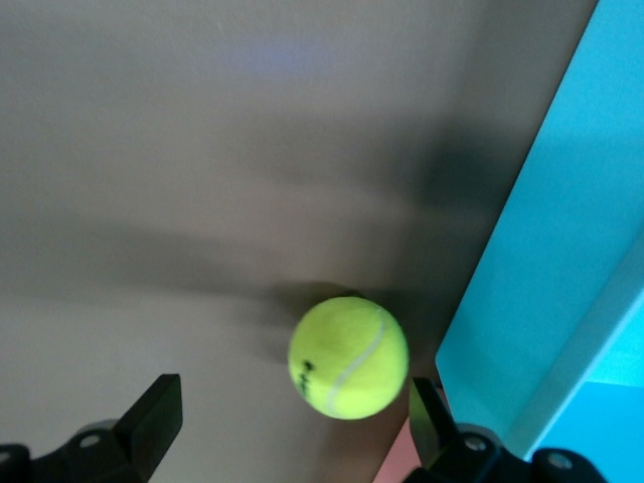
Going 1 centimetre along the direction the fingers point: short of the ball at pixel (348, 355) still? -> yes
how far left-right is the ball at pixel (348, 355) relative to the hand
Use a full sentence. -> The TCP must translate sideways to align with the ball at pixel (348, 355), by 2.3 centimetres right.
